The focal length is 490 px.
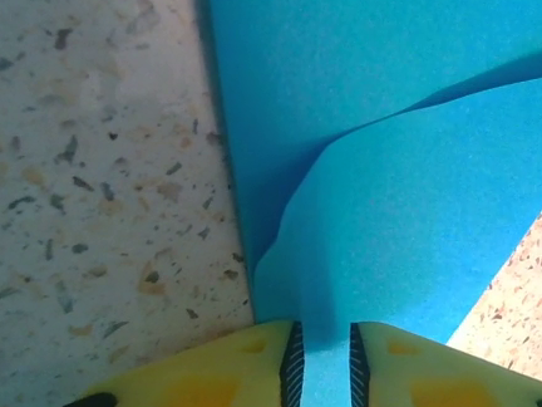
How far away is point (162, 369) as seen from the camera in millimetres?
74

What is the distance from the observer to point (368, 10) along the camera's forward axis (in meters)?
0.07

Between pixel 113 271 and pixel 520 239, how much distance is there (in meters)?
0.09

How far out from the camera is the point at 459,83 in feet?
0.29

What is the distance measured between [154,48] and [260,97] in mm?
17

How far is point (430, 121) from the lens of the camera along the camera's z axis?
0.09 meters

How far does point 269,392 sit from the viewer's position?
0.221 feet

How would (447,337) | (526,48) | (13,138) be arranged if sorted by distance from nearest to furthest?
(13,138), (526,48), (447,337)

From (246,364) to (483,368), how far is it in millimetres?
34

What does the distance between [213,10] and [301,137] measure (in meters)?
0.02

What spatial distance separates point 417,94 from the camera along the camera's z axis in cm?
8.5

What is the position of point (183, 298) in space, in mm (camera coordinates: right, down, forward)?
(-14, 15, 82)

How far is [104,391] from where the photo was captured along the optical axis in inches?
2.70

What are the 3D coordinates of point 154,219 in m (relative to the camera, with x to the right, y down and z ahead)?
(-0.017, 0.002, 0.075)

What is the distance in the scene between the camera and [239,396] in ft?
0.22

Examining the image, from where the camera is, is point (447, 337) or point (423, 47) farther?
point (447, 337)

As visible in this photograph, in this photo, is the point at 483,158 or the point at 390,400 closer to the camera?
the point at 390,400
